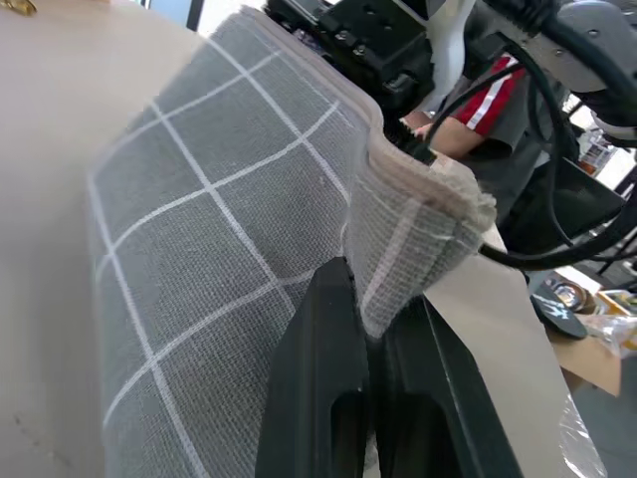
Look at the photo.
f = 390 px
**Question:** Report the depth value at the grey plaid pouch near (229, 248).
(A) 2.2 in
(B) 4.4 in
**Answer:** (B) 4.4 in

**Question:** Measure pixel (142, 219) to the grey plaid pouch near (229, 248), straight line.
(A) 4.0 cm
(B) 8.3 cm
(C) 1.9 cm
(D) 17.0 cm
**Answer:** (A) 4.0 cm

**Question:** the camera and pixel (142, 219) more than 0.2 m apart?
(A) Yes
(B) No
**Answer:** (B) No

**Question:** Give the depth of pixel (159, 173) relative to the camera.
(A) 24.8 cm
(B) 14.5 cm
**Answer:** (B) 14.5 cm

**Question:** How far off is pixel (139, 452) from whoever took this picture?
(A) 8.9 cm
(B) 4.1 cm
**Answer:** (A) 8.9 cm

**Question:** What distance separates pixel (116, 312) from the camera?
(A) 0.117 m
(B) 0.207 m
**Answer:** (A) 0.117 m

